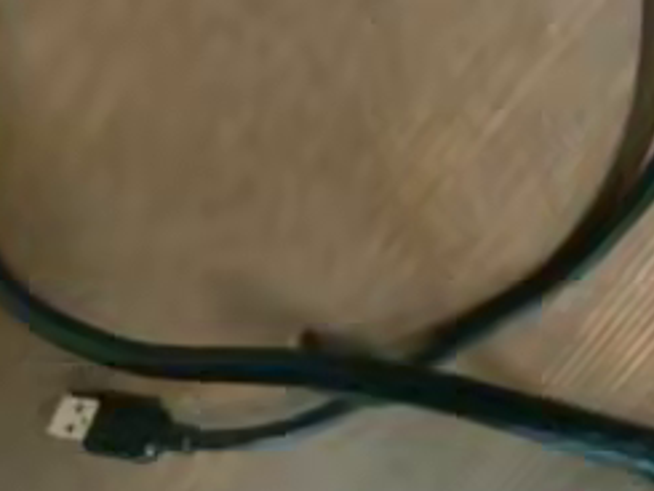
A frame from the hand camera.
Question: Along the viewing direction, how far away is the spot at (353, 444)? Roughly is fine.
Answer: 22 centimetres.

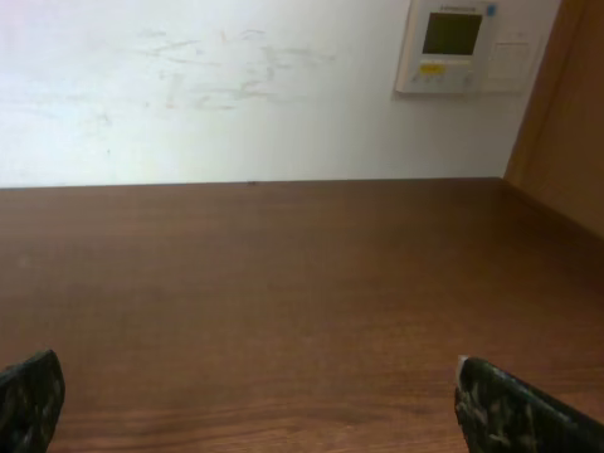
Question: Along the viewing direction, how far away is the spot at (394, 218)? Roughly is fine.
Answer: 57 centimetres.

